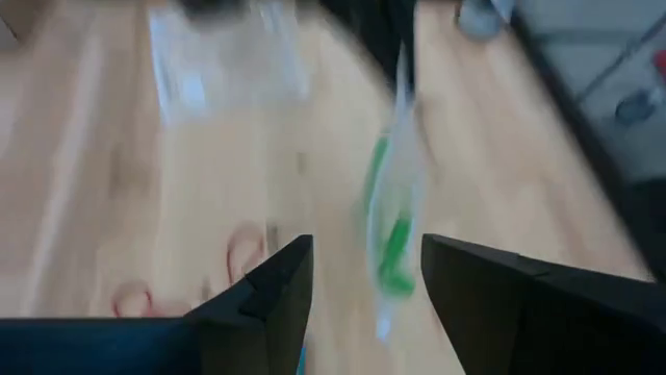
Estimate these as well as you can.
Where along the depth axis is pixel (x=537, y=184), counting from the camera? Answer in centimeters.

Estimated at 35.9cm.

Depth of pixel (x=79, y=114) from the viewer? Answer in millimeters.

Its depth is about 322mm.

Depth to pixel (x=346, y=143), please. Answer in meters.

Somewhere near 0.349m.

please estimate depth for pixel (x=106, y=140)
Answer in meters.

Maybe 0.313m.

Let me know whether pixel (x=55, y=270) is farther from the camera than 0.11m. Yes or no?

yes

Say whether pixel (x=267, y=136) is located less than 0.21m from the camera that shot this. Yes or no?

no

